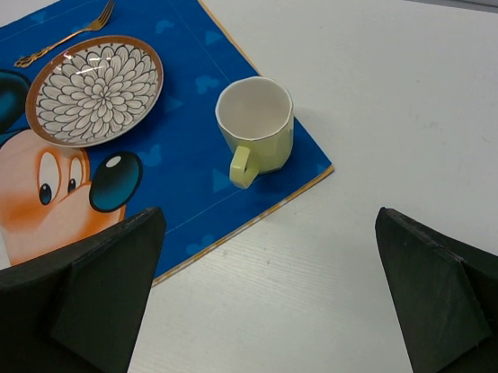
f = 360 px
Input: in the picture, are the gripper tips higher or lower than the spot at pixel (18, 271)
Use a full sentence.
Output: In the picture, the gripper tips appear higher than the spot at pixel (18, 271).
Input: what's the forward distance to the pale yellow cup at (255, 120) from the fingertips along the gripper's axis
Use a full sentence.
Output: Ignoring sideways offset, the pale yellow cup at (255, 120) is ahead of the fingertips along the approach axis by 24 cm.
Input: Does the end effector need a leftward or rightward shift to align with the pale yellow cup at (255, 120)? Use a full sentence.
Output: The side of the gripper that the pale yellow cup at (255, 120) is on is the left.
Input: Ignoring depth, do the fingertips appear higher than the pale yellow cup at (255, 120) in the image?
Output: No.
